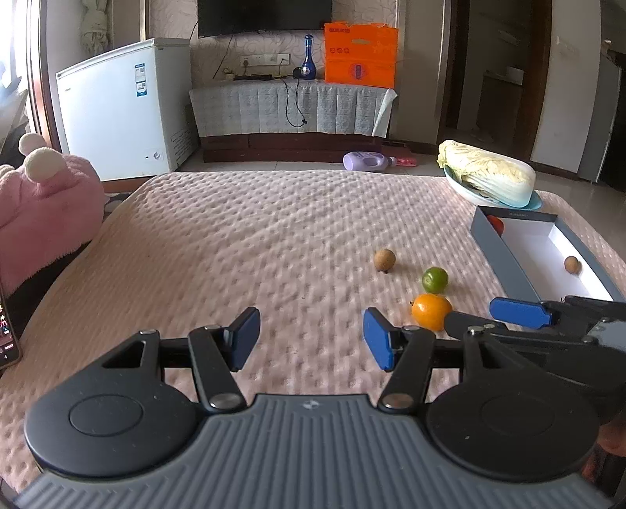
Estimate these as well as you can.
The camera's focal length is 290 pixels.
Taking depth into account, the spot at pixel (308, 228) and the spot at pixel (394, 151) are 5 ft apart.
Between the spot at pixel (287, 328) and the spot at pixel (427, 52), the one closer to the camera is the spot at pixel (287, 328).
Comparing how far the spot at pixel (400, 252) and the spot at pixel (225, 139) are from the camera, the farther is the spot at pixel (225, 139).
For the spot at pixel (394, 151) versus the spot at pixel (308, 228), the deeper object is the spot at pixel (394, 151).
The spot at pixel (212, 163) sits 6 ft from the camera.
